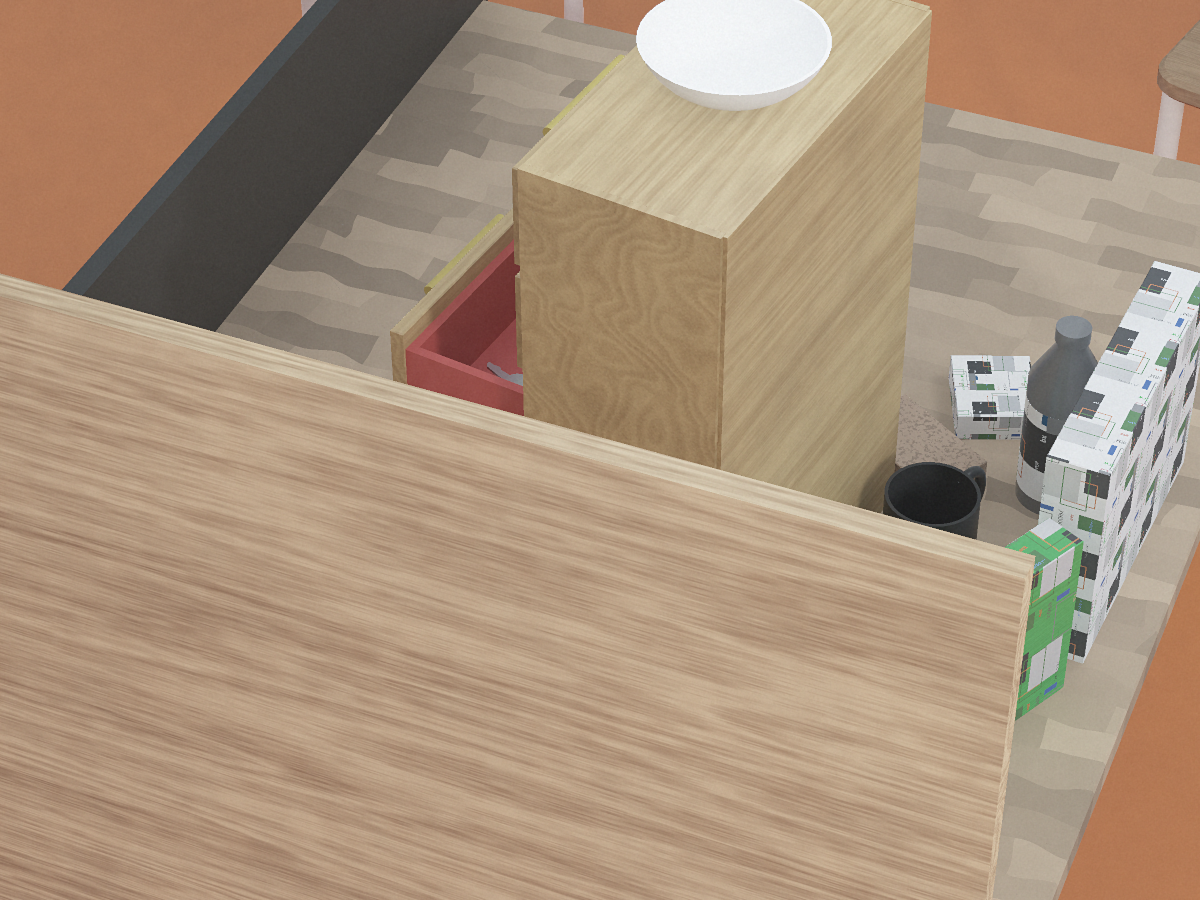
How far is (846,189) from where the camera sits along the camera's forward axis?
2.287 meters

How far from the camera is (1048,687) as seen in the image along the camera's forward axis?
8.074 feet

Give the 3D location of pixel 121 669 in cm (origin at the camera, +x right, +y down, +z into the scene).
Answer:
(-33.1, 15.2, 210.5)

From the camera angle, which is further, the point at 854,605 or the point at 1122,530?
the point at 1122,530

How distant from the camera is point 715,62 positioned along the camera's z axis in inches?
89.08

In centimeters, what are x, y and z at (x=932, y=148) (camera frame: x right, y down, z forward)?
(33.2, -30.1, 303.9)

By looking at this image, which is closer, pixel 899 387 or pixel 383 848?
pixel 383 848

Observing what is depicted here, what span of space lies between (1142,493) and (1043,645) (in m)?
0.191

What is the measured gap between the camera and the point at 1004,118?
4.350 metres

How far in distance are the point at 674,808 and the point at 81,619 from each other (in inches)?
17.20

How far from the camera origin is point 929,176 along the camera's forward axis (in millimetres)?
3004

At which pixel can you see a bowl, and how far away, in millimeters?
(734, 50), 2274 millimeters

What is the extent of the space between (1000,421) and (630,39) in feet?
2.341

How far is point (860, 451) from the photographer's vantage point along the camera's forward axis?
2.530m

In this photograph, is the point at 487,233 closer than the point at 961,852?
No

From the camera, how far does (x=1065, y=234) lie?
2933 mm

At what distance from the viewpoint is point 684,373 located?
86.83 inches

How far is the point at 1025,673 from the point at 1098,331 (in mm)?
510
